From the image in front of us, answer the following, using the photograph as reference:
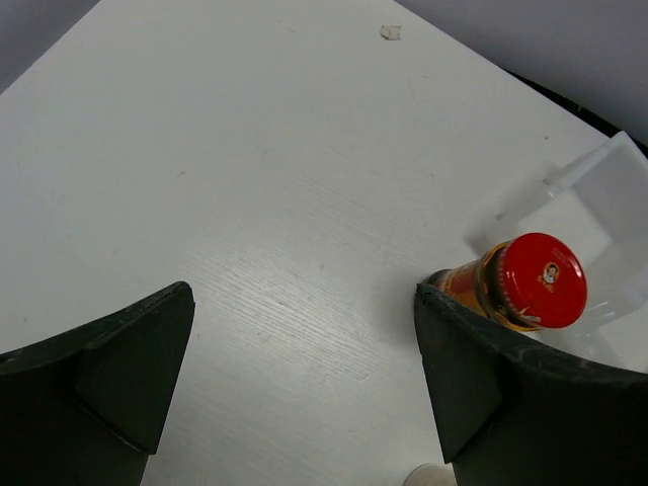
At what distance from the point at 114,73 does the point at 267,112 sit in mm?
149

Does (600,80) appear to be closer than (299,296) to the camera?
No

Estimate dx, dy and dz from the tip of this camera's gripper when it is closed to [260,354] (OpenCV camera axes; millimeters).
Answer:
(-42, 74, 185)

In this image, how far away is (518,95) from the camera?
49.9cm

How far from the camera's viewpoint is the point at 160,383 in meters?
0.12

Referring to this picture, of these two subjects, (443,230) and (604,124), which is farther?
(604,124)

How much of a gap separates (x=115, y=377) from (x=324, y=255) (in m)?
0.29

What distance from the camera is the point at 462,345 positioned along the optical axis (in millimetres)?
99

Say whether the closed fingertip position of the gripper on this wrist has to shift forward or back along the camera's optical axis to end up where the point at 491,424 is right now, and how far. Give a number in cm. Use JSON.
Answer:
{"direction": "back", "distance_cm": 6.6}

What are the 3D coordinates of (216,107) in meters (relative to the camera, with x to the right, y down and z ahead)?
(-0.099, -0.138, 0.392)

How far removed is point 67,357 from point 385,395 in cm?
31.4

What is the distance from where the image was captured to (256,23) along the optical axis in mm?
434

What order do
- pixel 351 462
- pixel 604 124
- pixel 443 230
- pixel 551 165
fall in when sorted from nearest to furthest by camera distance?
pixel 351 462, pixel 443 230, pixel 551 165, pixel 604 124

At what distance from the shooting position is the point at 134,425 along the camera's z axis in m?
0.10

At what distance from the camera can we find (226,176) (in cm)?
37.4

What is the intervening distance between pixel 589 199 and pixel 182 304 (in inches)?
19.80

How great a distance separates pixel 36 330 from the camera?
0.30m

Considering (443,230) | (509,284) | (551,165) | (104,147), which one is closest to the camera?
(509,284)

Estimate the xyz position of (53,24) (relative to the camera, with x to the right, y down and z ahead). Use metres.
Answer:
(-0.262, -0.221, 0.391)

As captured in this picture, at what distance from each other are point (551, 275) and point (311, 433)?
0.22m

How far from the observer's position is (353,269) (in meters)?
0.38

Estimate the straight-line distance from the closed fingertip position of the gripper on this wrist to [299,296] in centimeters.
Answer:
21.0

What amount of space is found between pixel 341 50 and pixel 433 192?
195 mm

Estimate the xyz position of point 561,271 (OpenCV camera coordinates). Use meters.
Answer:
(0.166, 0.017, 0.267)

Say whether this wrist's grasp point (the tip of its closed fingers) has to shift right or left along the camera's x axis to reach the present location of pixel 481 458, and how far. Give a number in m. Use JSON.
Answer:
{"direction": "right", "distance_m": 0.042}

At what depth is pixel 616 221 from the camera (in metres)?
0.46

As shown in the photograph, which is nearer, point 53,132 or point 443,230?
point 53,132
